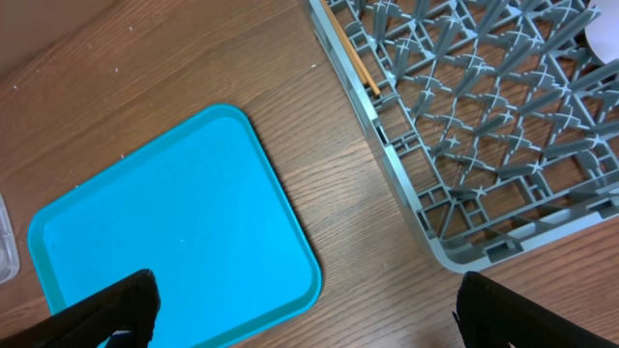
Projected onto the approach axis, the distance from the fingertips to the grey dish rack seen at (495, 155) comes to 0.272 m.
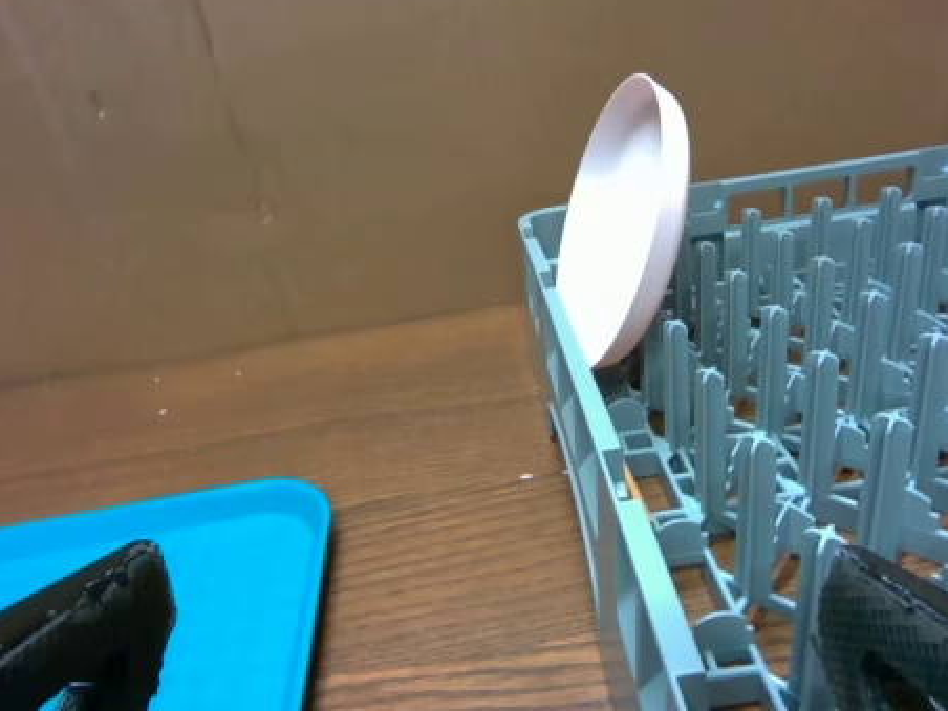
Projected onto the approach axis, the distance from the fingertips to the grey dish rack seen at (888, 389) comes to 0.276 m.
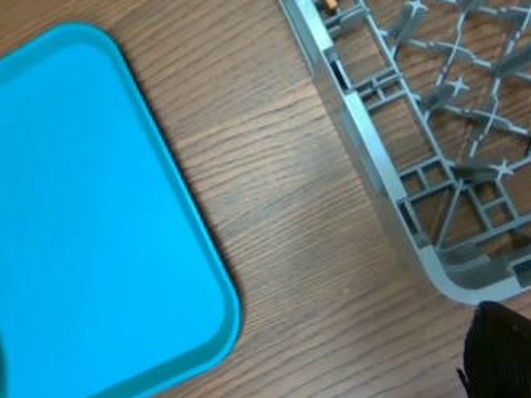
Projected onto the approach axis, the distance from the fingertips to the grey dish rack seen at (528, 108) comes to 0.272 m.
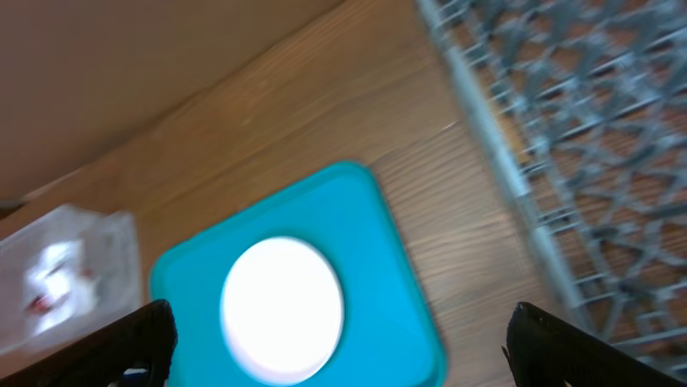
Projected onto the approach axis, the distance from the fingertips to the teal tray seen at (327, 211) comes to 0.355 m.
